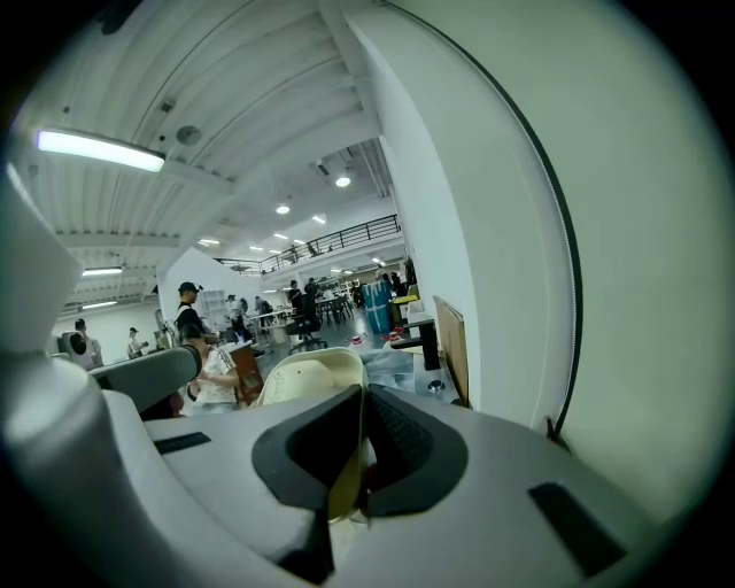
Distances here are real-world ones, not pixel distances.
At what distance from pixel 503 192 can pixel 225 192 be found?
2822mm

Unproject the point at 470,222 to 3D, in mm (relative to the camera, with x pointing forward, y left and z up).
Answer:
(284, -190, 138)

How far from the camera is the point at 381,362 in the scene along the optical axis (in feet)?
2.80

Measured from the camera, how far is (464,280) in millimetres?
342

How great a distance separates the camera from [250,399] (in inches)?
72.46

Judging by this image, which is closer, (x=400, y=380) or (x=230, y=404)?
(x=400, y=380)

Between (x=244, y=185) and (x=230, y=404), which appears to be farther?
(x=244, y=185)

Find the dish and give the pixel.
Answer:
[302,388]

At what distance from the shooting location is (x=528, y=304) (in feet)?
0.88

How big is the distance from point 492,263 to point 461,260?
0.228ft

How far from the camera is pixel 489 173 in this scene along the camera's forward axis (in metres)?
0.26

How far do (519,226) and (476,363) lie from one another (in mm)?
301

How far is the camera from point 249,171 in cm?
165.9

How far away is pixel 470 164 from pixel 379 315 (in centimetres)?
284.4

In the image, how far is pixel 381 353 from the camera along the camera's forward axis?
848 millimetres

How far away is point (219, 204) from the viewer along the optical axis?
1827 mm

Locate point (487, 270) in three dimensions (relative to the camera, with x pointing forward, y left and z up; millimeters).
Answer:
(285, -221, 47)

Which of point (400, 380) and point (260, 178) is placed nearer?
point (400, 380)
